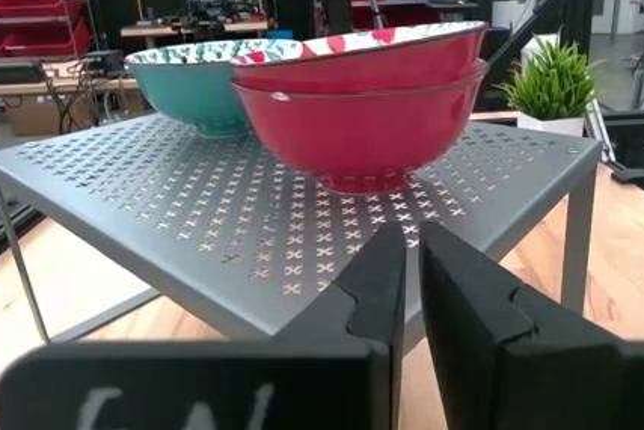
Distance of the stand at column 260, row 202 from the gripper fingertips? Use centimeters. 12.8
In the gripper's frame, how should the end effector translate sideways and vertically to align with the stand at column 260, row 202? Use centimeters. left 6.0 / down 3.8
